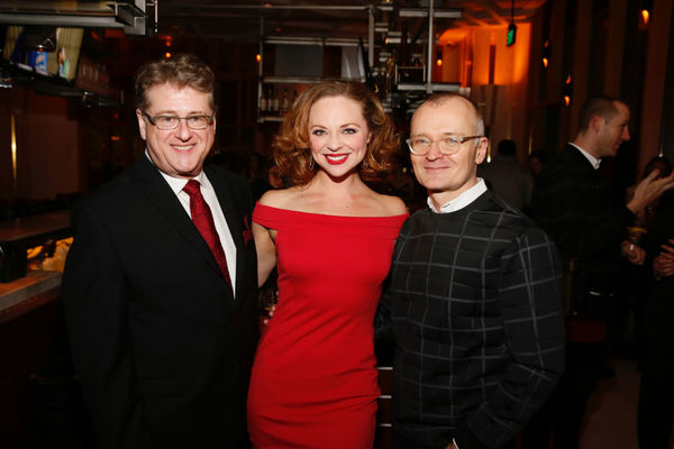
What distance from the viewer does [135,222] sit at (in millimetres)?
1569

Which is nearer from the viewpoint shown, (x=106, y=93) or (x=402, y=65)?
(x=402, y=65)

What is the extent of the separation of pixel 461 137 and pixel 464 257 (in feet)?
1.12

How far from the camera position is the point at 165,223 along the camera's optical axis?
1622 mm

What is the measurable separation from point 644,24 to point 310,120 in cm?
482

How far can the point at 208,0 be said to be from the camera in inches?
247

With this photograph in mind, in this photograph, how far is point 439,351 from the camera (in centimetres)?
156

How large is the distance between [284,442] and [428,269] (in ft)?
2.75

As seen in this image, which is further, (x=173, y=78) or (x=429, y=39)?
(x=429, y=39)

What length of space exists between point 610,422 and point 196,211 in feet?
11.1

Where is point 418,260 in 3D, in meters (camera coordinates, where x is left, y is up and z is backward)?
(-0.24, -0.11, -1.63)

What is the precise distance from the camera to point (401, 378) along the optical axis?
1.67 meters

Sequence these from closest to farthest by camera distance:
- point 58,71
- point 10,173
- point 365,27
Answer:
1. point 58,71
2. point 365,27
3. point 10,173

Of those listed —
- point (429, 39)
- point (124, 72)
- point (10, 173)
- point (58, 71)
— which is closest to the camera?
point (429, 39)

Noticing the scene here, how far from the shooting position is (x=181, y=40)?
11.2 m

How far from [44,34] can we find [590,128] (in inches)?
149

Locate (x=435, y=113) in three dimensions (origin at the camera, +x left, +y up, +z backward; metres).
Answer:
(-0.28, 0.32, -1.59)

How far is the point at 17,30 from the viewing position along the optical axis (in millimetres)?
4336

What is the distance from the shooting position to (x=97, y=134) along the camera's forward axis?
10.7 m

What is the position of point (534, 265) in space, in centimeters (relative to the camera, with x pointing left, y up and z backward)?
(-51, -11, -142)

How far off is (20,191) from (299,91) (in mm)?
5428

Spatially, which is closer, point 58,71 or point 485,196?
point 485,196

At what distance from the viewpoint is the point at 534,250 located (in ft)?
4.69
